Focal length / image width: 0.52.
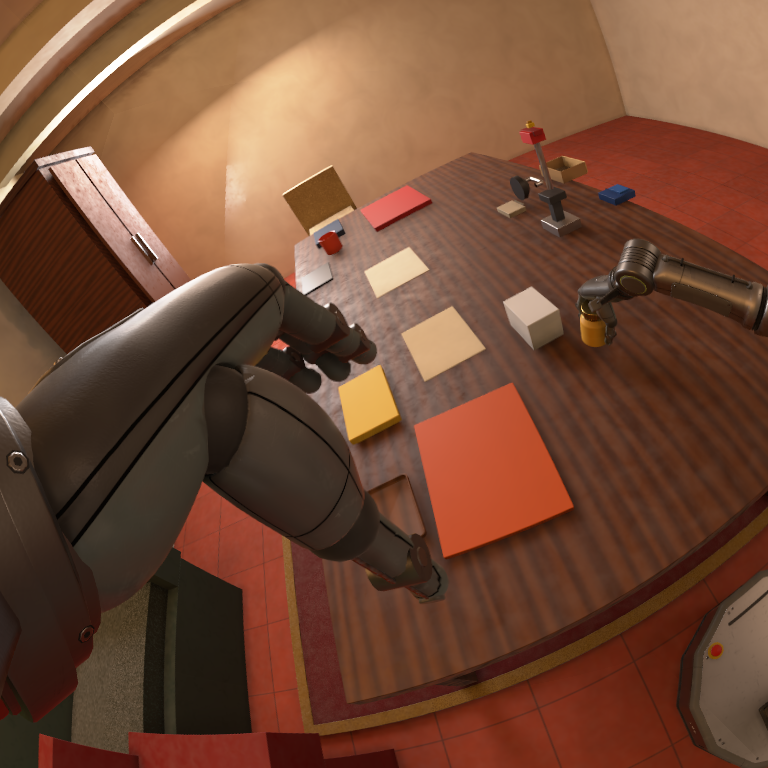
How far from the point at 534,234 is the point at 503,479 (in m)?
0.950

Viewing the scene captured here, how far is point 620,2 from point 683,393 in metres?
5.245

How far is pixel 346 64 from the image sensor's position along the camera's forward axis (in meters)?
3.178

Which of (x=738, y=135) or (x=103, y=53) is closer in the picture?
(x=103, y=53)

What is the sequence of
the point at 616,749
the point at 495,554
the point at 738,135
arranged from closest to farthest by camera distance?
the point at 495,554
the point at 616,749
the point at 738,135

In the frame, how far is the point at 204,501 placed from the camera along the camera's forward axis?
7.818 ft

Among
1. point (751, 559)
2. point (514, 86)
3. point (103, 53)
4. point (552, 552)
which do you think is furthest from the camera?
point (514, 86)

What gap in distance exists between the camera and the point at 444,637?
57.3 cm

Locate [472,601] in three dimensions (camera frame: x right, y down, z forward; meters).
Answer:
(0.150, 0.370, 0.598)

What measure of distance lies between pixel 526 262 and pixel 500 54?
4.051m

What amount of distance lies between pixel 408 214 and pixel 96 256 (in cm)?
228.5

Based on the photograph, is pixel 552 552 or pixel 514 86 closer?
pixel 552 552

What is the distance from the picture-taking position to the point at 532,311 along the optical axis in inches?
35.31

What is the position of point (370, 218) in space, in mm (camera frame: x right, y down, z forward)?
(-74, -910, 2066)

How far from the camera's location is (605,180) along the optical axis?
287.3cm

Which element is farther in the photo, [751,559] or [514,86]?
[514,86]

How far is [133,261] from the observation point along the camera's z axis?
2.584m

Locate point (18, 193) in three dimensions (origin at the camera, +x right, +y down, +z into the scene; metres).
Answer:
(-2.676, -1.395, 1.802)

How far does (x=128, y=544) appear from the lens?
54 millimetres

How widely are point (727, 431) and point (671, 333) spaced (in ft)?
0.945

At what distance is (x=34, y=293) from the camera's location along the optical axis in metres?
2.287

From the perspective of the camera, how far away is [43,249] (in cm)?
212.7

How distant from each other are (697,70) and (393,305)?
4.564 m
